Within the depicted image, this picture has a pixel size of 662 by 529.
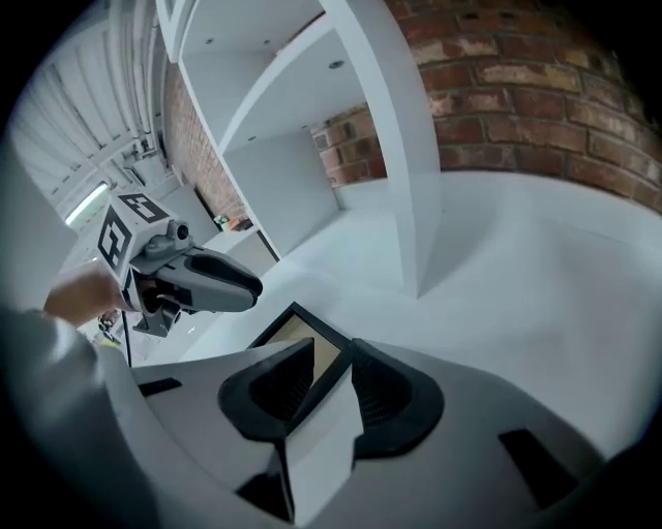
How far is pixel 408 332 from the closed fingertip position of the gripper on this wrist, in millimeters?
92

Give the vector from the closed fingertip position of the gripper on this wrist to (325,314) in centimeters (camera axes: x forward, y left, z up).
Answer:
(8.7, 0.2, -1.3)

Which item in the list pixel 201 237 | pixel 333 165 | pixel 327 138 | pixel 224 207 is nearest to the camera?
pixel 327 138

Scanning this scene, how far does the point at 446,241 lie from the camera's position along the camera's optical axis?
208 mm

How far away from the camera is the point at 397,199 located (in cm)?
10.5

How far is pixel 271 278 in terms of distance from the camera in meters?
0.299

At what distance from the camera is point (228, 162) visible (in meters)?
0.216

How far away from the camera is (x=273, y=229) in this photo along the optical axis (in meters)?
0.309

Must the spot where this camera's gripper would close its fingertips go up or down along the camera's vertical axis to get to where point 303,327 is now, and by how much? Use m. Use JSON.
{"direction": "down", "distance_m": 0.027}

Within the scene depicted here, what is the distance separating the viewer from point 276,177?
0.290 m

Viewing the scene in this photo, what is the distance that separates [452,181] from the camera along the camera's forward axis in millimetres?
234

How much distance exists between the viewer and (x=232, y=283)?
149 mm

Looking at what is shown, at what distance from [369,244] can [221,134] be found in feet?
1.092

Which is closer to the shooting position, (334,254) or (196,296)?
(196,296)

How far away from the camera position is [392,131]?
0.076m

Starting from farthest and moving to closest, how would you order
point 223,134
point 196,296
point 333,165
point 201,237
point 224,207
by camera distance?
point 201,237
point 224,207
point 333,165
point 223,134
point 196,296

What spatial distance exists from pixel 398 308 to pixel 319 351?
101mm

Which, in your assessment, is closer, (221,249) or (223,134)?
(223,134)

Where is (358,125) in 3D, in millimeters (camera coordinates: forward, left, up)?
(325, -67, 357)

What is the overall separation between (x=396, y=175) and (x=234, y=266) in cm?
20.0

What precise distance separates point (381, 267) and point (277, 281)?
0.614 ft

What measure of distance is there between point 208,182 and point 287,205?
1543 mm

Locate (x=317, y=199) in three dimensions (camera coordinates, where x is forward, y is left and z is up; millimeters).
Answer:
(380, 39, 161)

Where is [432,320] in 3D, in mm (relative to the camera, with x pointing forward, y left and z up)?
(138, -103, -59)

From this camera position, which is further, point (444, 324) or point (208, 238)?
point (208, 238)

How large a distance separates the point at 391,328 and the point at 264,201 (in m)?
0.303

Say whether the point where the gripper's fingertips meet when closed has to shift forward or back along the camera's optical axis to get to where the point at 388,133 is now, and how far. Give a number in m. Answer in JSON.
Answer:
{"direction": "back", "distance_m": 0.028}
